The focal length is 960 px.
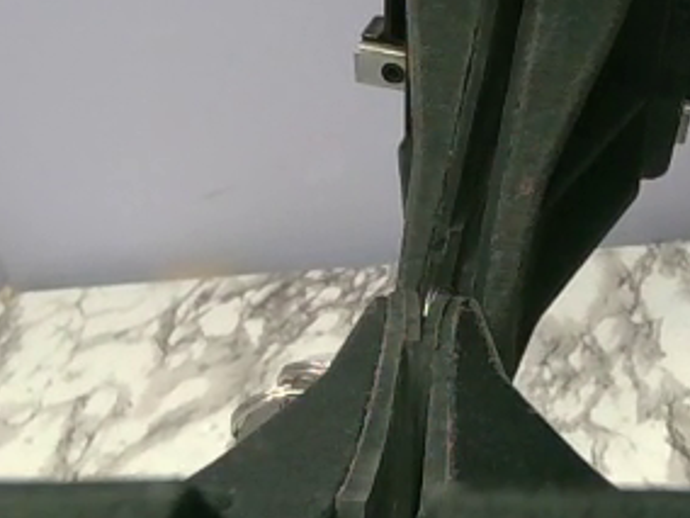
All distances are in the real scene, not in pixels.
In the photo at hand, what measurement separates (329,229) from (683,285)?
33.7 centimetres

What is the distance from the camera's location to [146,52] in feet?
2.856

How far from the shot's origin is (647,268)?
776mm

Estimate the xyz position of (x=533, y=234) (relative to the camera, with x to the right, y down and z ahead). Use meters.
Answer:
(0.033, -0.004, 0.162)

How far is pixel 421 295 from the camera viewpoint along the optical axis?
159mm

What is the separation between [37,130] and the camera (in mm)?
942

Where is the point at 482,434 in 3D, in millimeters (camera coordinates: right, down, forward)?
(14, 17, 93)

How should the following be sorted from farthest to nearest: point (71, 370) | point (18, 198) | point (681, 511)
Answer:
point (18, 198), point (71, 370), point (681, 511)

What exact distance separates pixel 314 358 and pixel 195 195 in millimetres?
241

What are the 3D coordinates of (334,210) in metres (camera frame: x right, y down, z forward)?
(-0.008, -0.046, 0.903)

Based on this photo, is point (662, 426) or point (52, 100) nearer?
point (662, 426)

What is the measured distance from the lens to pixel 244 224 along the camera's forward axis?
939 mm

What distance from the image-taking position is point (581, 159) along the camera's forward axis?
0.178 meters

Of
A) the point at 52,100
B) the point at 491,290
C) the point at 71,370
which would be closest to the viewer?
the point at 491,290

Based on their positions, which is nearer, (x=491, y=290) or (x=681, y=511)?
(x=681, y=511)

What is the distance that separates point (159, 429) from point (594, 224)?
1.987 feet

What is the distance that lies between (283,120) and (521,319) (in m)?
0.716

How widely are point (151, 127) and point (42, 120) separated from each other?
11.0 cm

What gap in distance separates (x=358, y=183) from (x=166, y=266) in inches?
9.12

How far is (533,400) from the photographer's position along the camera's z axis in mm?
673

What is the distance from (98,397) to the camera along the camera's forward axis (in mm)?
812

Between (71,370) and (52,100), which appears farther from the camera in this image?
(52,100)

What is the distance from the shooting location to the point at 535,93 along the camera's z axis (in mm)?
158
